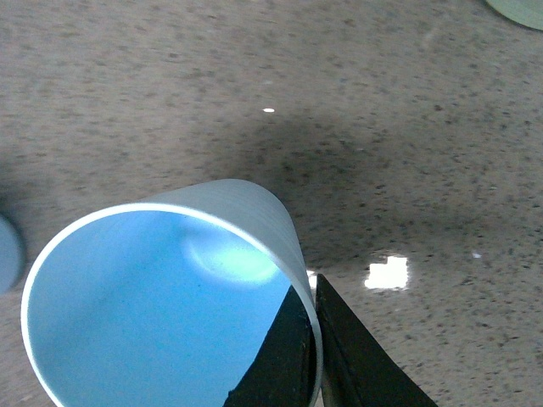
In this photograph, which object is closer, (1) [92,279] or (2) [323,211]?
(1) [92,279]

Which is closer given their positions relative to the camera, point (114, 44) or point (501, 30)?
point (501, 30)

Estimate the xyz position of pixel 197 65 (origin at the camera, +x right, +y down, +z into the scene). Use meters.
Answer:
(-0.040, -0.076, 0.179)

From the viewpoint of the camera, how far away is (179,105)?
0.598 ft

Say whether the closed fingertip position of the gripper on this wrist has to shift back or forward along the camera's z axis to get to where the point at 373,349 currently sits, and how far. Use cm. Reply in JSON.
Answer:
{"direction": "back", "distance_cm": 3.1}

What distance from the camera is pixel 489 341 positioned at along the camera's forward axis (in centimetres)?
17.0

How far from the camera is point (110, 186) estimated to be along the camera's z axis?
192mm

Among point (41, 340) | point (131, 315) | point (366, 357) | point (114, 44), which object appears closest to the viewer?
point (366, 357)

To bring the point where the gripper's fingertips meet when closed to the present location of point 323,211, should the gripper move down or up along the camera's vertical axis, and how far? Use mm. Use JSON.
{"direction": "up", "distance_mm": 20}

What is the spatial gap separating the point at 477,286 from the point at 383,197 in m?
0.065

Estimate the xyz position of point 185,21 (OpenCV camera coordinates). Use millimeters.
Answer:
(-46, -99, 178)

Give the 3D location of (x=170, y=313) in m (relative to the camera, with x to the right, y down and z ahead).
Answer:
(-0.042, 0.043, 0.138)

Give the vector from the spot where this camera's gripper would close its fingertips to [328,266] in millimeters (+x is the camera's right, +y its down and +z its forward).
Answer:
(22, 9, 77)

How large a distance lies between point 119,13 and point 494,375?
10.85 inches

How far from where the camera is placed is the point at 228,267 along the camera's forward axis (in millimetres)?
169

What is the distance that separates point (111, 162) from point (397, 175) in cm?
15.6

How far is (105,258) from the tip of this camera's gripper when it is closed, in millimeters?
64

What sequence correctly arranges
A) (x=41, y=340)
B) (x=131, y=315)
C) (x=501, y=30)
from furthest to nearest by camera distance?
(x=501, y=30)
(x=131, y=315)
(x=41, y=340)

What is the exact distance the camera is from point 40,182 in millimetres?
199

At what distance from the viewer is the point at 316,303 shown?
86 millimetres

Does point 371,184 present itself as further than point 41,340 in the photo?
Yes

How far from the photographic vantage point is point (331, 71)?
0.553 ft

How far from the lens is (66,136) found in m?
0.194

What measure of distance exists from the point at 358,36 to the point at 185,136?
0.103m

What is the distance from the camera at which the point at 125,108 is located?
18.7 centimetres

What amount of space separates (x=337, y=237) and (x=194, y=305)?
3.07 inches
